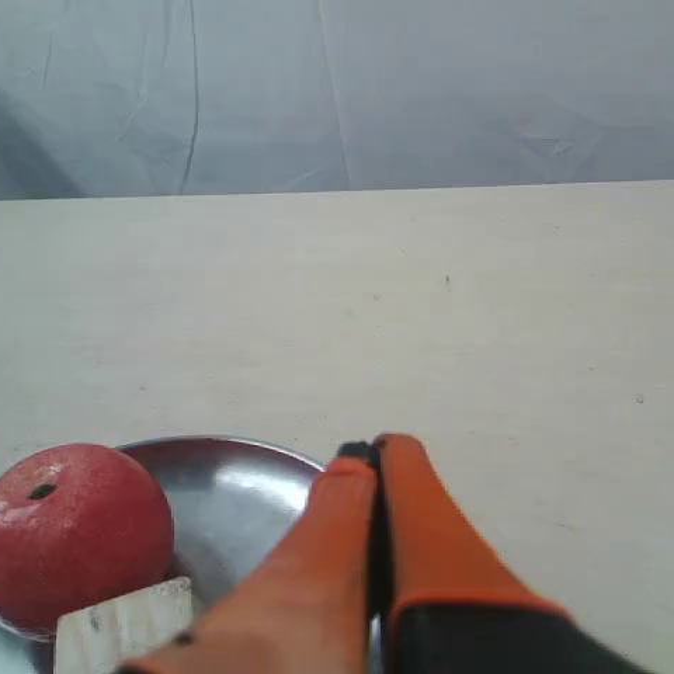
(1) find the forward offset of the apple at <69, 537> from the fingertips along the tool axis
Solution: Approx. 0.112m.
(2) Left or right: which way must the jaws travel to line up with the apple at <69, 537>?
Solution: The apple at <69, 537>? left.
